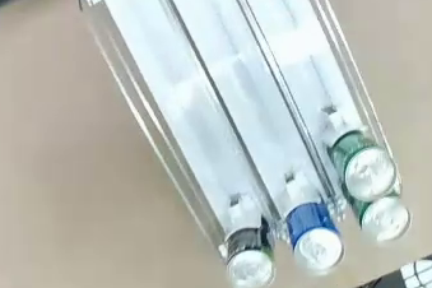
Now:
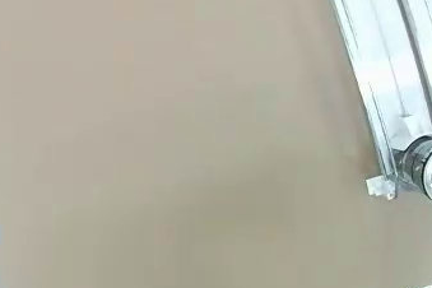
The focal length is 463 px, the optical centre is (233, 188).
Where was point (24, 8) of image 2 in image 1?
out of view
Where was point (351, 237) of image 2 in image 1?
out of view
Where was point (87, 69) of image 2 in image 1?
out of view
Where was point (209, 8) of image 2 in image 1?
[67, 135]
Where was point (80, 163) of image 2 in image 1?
[9, 258]
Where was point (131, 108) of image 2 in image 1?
[32, 217]
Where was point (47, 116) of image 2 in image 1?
out of view
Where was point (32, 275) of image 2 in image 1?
out of view
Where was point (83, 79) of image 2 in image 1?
out of view
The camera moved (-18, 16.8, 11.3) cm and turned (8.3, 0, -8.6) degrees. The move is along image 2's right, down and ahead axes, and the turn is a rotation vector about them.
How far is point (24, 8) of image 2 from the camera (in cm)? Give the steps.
Match in image 1: out of view, so can't triangulate
Depth by eye ≈ 46.1 cm
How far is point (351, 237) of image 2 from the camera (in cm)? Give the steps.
Match in image 1: out of view, so can't triangulate
Depth by eye ≈ 49.0 cm
